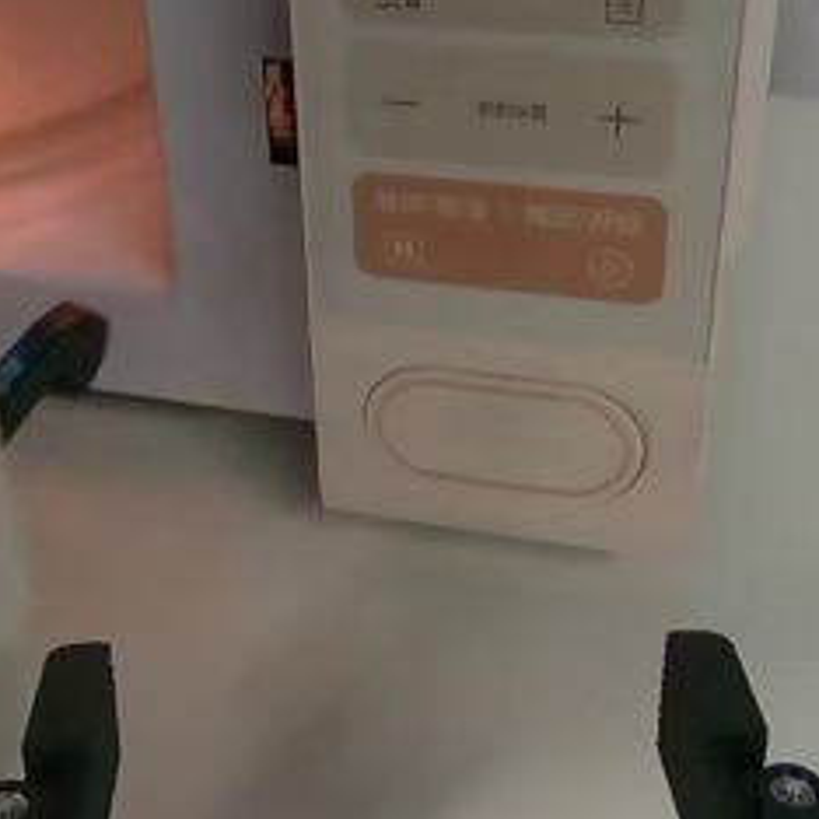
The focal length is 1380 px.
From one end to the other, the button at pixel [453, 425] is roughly 0.056 m.
